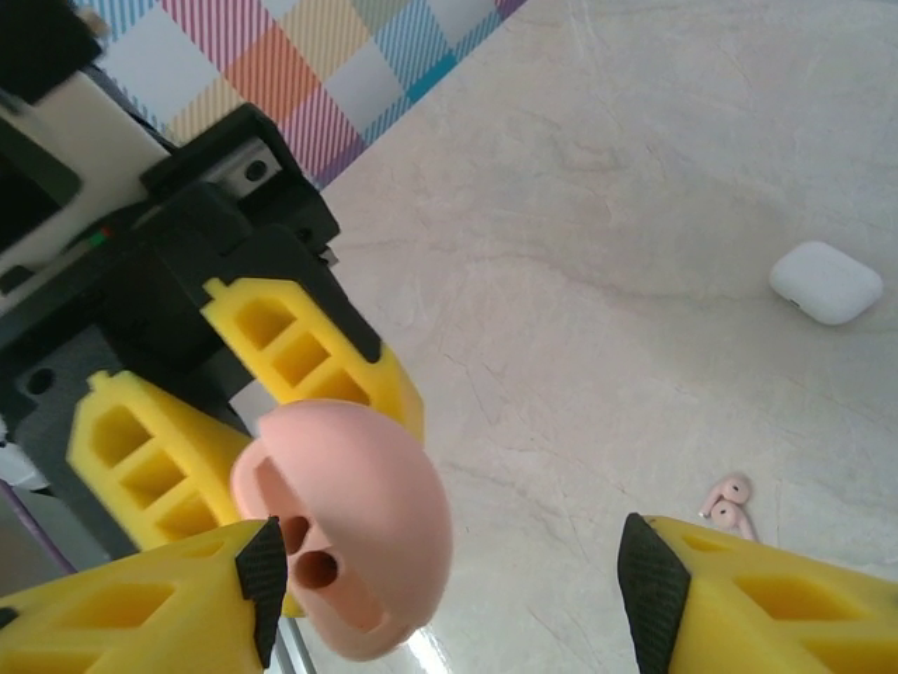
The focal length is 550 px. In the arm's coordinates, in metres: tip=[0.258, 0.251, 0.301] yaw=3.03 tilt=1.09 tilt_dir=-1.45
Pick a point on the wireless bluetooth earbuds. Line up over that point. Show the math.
Wireless bluetooth earbuds: pixel (727, 503)
Going straight down, the gripper lands at: (462, 552)
Error right in the picture ≈ 0.058 m
Error up in the picture ≈ 0.078 m
Picture right, in the arm's axes = (cos(yaw), sin(yaw)) = (cos(3.03), sin(3.03)) = (-0.994, 0.111)
Picture up, in the arm's axes = (-sin(yaw), cos(yaw)) = (-0.111, -0.994)
Move = error right · picture right + error up · picture up = 0.058 · (-0.994, 0.111) + 0.078 · (-0.111, -0.994) = (-0.066, -0.071) m
New position = tip + move = (0.258, 0.251) + (-0.066, -0.071) = (0.192, 0.180) m
Length of the move = √((-0.066)² + (-0.071)²) = 0.097 m
Lined up already (within 0.02 m)? 0.097 ≥ 0.02, so no
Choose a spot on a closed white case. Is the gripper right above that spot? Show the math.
Closed white case: pixel (825, 281)
Going straight down, the gripper lands at: (462, 552)
Error right in the picture ≈ 0.151 m
Error up in the picture ≈ 0.204 m
Picture right, in the arm's axes = (cos(yaw), sin(yaw)) = (cos(3.03), sin(3.03)) = (-0.994, 0.111)
Picture up, in the arm's axes = (-sin(yaw), cos(yaw)) = (-0.111, -0.994)
Move = error right · picture right + error up · picture up = 0.151 · (-0.994, 0.111) + 0.204 · (-0.111, -0.994) = (-0.173, -0.186) m
New position = tip + move = (0.258, 0.251) + (-0.173, -0.186) = (0.085, 0.065) m
Length of the move = √((-0.173)² + (-0.186)²) = 0.254 m
Lined up (within 0.02 m)? 0.254 ≥ 0.02, so no
